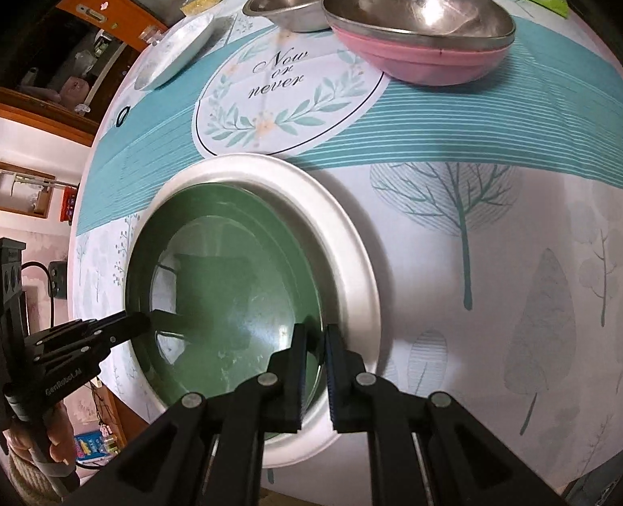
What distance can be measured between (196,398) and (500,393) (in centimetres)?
15.4

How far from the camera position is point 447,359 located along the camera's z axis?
0.358ft

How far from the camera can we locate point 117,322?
139 mm

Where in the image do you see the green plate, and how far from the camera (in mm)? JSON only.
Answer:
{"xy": [232, 292], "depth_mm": 148}

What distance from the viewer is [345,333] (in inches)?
4.52

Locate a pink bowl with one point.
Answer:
(417, 58)

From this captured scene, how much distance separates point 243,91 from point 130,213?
18.5 centimetres

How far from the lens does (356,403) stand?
6.9 centimetres

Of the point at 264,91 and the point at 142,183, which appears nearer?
the point at 264,91

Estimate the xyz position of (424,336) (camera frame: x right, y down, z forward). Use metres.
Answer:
(0.060, 0.044, 0.116)

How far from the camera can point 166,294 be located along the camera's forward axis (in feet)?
0.558

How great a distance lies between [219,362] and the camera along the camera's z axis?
0.483 ft

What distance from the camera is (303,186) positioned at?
0.432 feet

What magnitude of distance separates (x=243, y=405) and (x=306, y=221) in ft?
0.309

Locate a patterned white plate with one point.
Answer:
(172, 50)

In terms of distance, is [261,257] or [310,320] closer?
[310,320]

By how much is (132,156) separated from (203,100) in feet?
0.469

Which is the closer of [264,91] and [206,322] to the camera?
[206,322]

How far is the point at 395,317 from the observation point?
0.123 meters

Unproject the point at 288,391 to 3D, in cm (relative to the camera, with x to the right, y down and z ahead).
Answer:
(-0.8, 4.6, 7.3)
